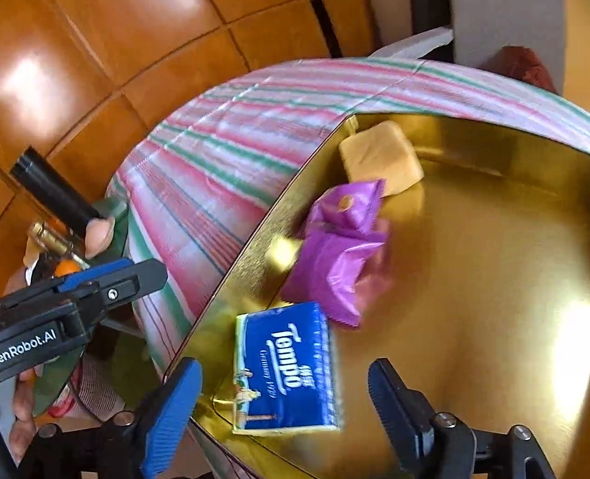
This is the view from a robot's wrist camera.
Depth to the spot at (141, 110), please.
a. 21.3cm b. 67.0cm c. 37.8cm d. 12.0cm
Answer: b.
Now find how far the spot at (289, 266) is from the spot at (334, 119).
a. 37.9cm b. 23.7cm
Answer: b.
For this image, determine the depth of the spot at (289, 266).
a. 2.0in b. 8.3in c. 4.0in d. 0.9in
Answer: b.
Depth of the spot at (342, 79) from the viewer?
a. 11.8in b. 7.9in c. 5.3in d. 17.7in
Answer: d.
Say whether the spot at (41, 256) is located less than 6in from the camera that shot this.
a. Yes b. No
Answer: b.
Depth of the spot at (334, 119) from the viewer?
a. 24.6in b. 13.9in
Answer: b.
